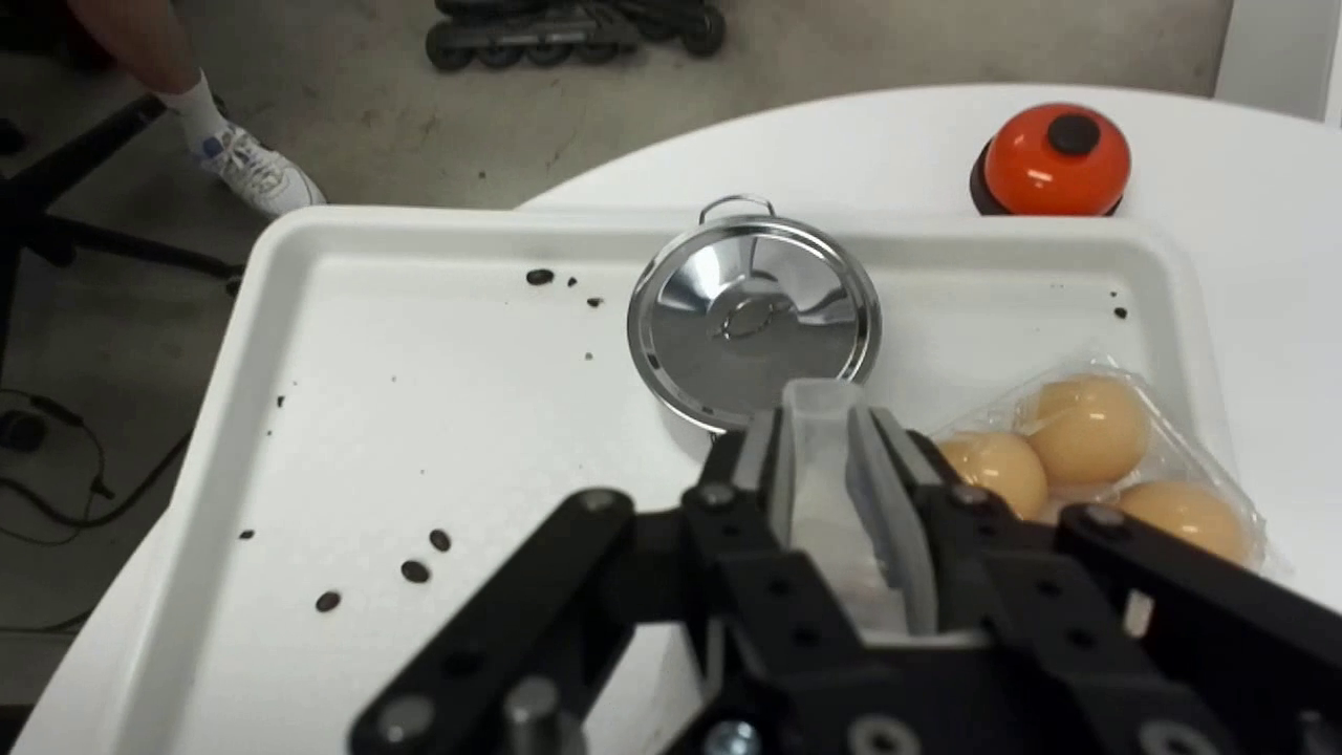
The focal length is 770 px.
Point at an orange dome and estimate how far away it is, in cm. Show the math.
Location: (1059, 162)
Edges: (1055, 214), (1057, 102)
Size in pixels = sqrt((1057 - 1055)^2 + (214 - 102)^2) = 112 px
Physical size ≈ 5.5 cm
Depth = focal length * physical size / size in pixels = 770 * 5.5 / 112 = 37.8 cm
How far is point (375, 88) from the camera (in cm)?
147.7
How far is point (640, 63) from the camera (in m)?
1.426
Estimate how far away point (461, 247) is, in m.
0.399
